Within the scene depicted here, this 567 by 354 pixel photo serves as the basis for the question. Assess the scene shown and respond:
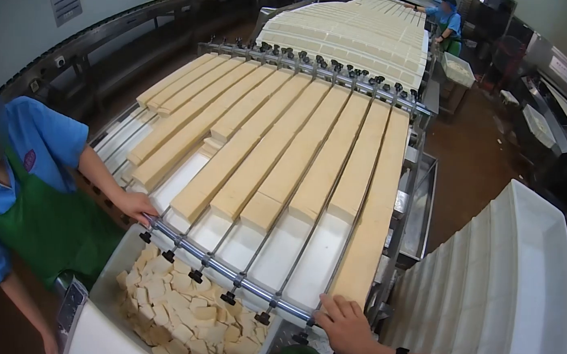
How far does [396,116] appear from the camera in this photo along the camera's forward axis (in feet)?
2.90

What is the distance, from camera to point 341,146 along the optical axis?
0.76 metres

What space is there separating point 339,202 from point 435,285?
2.467 feet

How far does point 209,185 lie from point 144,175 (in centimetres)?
23.1

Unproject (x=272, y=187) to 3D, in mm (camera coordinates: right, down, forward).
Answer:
(-29, 29, 656)

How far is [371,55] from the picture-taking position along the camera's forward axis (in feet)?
4.42

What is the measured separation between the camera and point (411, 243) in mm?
1771

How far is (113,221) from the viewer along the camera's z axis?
727mm

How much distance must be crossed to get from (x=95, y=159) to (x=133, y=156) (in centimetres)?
15.0

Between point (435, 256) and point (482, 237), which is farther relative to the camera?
point (435, 256)

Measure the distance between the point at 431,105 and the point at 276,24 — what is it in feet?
3.87

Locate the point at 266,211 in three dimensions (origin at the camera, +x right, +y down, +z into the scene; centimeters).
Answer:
(-4.3, 8.6, 61.3)

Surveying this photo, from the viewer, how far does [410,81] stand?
4.158ft

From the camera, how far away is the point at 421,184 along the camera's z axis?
2150 mm

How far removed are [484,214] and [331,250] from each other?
68.4 cm

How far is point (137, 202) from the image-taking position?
0.60 m

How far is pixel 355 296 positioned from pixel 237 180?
425 mm

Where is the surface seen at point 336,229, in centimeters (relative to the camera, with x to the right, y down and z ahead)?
(13.7, 13.9, 63.6)

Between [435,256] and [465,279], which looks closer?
[465,279]

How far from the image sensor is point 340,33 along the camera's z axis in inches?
55.50
